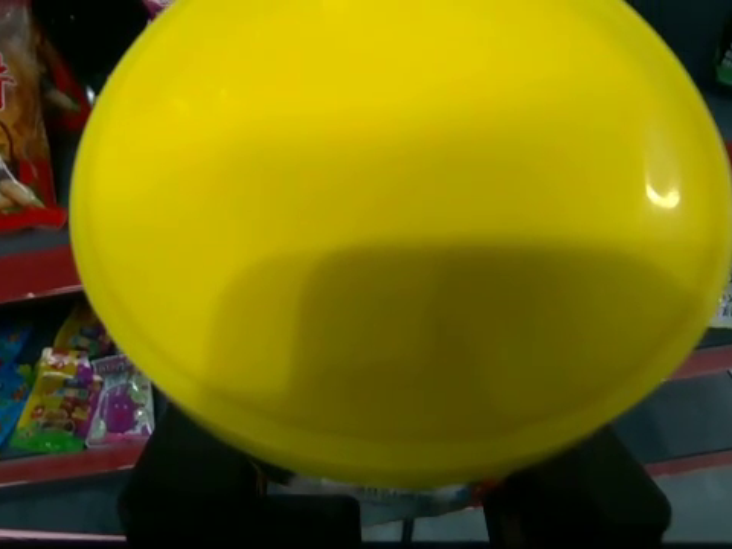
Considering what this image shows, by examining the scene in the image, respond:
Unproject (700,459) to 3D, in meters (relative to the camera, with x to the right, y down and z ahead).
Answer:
(0.699, 0.389, 1.085)

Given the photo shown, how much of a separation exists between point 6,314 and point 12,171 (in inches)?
23.19

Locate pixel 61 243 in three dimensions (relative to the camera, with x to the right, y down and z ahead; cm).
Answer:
(-24.3, -2.5, 37.6)

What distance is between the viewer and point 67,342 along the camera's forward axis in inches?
30.99

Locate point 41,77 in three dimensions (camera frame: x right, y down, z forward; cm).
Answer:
(-32.2, -19.7, 46.6)

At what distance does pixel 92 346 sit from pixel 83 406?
0.11 metres

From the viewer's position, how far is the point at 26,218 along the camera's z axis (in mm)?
384

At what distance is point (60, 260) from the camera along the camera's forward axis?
375mm

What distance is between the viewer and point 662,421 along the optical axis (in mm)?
1118

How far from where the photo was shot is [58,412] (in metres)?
0.71

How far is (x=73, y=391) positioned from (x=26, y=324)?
0.20 meters

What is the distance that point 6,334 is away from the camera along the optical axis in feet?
2.65

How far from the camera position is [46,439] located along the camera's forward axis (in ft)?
2.24

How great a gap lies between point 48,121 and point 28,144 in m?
0.10

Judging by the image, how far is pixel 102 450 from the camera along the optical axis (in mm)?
682

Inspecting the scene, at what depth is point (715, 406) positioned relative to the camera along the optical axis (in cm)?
113.7

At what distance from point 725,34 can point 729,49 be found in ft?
0.06
